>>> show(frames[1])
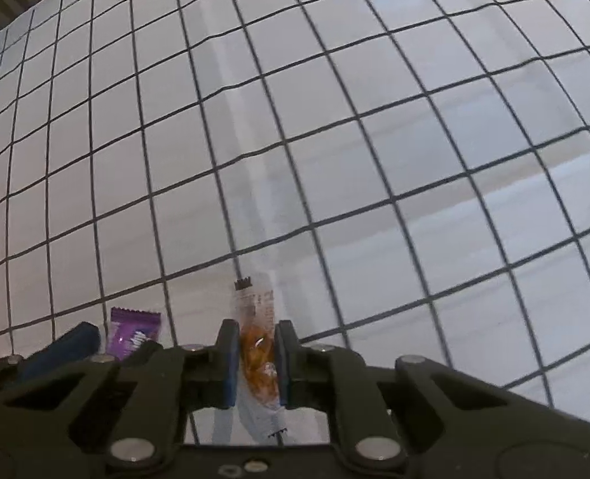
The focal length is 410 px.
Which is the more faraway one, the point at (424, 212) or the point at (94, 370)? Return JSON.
{"estimate": "point at (424, 212)"}
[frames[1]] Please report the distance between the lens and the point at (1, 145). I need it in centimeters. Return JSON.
{"estimate_cm": 24.9}
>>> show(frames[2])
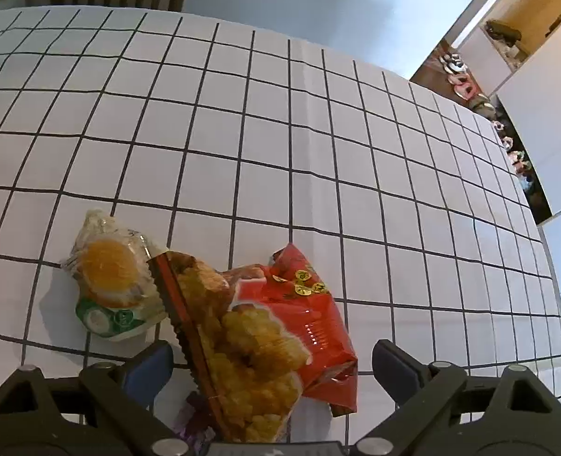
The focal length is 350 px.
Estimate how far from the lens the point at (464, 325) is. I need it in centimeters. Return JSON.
{"estimate_cm": 23.9}
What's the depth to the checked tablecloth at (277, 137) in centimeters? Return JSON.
{"estimate_cm": 25.4}
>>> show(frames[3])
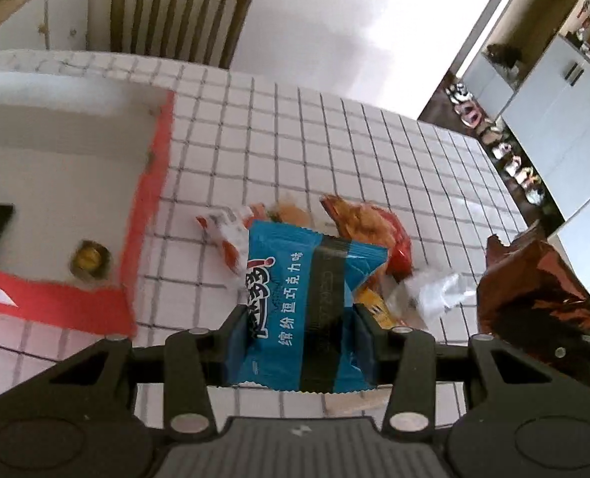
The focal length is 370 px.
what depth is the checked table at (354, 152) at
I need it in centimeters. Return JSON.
{"estimate_cm": 50.7}
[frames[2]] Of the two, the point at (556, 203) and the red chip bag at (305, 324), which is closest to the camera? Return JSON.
{"estimate": "red chip bag at (305, 324)"}
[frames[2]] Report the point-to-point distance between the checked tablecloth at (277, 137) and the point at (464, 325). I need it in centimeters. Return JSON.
{"estimate_cm": 20.4}
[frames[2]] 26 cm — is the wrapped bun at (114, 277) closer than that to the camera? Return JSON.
{"estimate": true}
